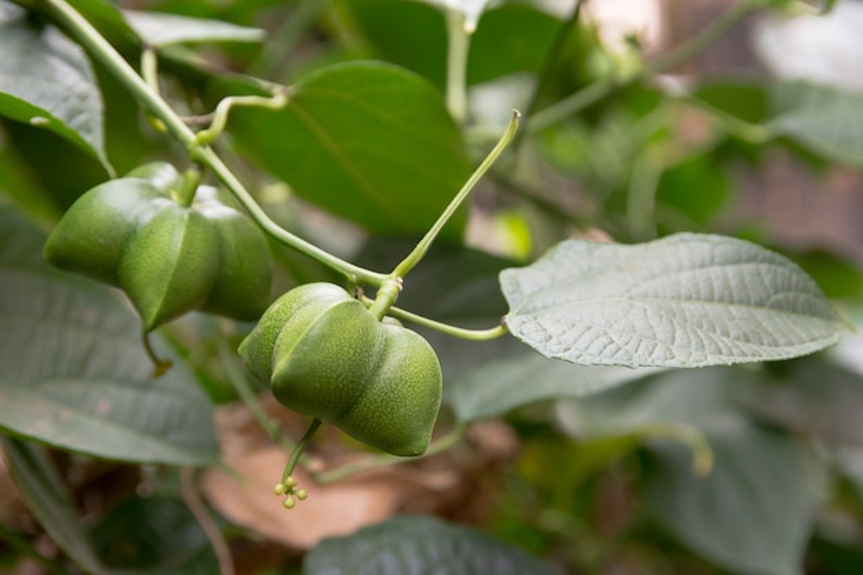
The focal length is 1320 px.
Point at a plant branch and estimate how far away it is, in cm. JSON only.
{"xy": [458, 200], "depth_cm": 24.8}
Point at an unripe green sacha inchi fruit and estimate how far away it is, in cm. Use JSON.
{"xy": [166, 248], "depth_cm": 24.9}
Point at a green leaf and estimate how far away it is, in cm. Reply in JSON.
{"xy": [669, 305], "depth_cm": 26.4}
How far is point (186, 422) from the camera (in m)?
0.324
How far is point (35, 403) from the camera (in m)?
0.299
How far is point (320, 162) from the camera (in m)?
0.352
